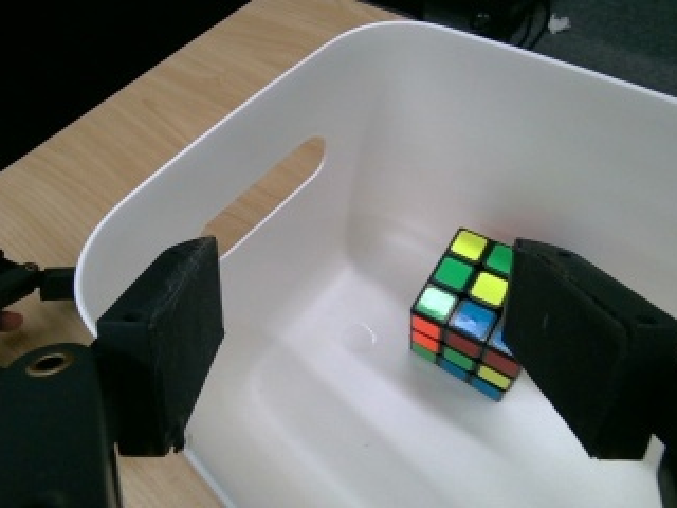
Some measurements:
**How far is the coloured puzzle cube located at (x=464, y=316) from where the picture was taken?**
214 mm.

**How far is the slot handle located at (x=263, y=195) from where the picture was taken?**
352 mm.

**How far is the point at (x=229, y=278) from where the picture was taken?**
225 mm.

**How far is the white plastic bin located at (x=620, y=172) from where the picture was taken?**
187 mm.

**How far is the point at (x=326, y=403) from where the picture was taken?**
255 mm.

